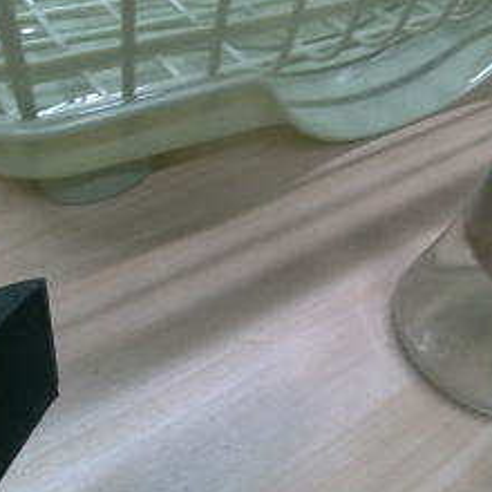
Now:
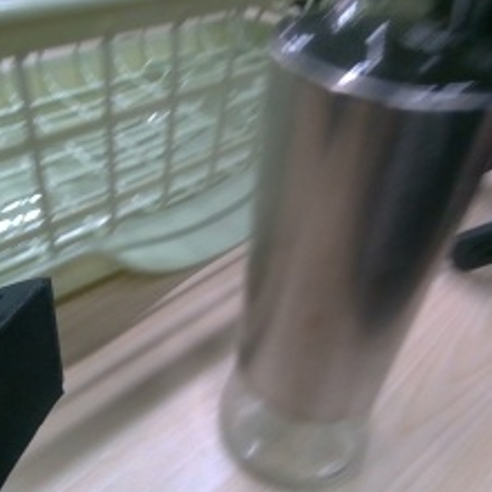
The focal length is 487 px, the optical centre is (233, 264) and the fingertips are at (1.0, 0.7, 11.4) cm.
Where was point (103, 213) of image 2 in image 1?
[282, 34]
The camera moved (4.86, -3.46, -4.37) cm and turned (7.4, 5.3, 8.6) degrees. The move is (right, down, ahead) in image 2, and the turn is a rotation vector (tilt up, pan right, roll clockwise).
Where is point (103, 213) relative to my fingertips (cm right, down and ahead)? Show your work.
In image 1: (282, 34)
Lens distortion: small
Corrected for the turn = (282, 34) rotated by (-7.4, -5.3, -8.6) degrees = (207, 106)
Parallax in y = 106 - 213 = -107 px
Pixels from centre = 106 - 264 = -158 px
Depth = (focal length * move down - pixels from centre * move ahead) / parallax = (487 * (-3.46) - (-158) * (-4.37)) / (-107) = (-1685.02 - 690.46) / (-107) = -2375.48 / (-107) = 22.2 cm
Right of the camera = (x - centre x) * depth / focal length = (103 - 233) * 22.2 / 487 = -5.9 cm
Down from the camera = (y - centre y) * depth / focal length = (213 - 264) * 22.2 / 487 = -2.3 cm
Offset = (right, down, depth) - fingertips = (-5.9, -2.3, 22.2) - (1.0, 0.7, 11.4) = (-6.9, -3.0, 10.8) cm
Between the fingers? no
